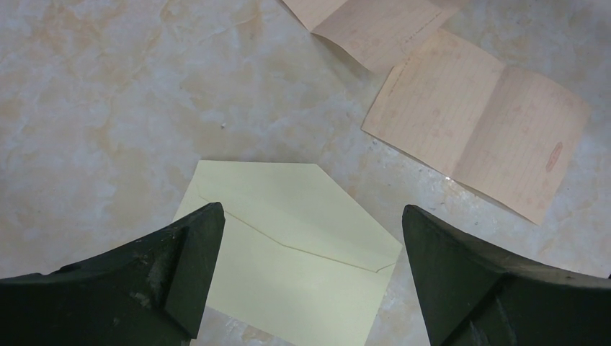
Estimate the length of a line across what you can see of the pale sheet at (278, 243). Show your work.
True size ≈ 21.9 cm
Opposite edges: (182, 201), (385, 289)
Size in pixels = sqrt((385 - 182)^2 + (289 - 201)^2) = 221 px
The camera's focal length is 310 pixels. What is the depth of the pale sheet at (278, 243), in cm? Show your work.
Depth = focal length * true size / size in pixels = 310 * 21.9 / 221 = 30.7 cm
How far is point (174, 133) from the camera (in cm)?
32.0
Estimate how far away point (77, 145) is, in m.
0.318
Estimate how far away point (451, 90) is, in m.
0.328
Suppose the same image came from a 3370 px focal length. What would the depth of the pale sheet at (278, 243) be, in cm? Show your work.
Depth = focal length * true size / size in pixels = 3370 * 21.9 / 221 = 334.0 cm
